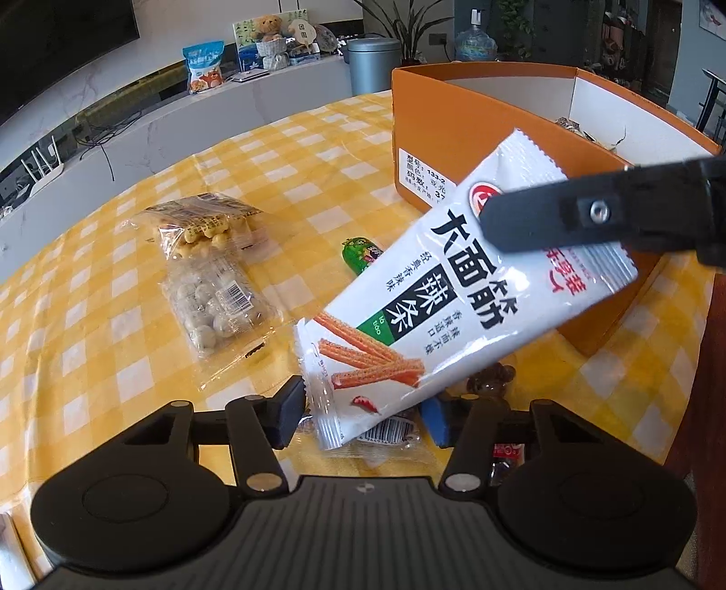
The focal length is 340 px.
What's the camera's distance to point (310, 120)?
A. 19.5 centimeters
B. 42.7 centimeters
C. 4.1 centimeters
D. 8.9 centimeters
B
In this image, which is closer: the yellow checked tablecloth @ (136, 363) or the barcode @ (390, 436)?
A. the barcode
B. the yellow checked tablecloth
A
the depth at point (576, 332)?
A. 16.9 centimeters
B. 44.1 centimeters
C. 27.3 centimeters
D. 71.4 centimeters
A
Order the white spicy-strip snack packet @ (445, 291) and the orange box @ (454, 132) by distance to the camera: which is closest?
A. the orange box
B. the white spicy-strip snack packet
B
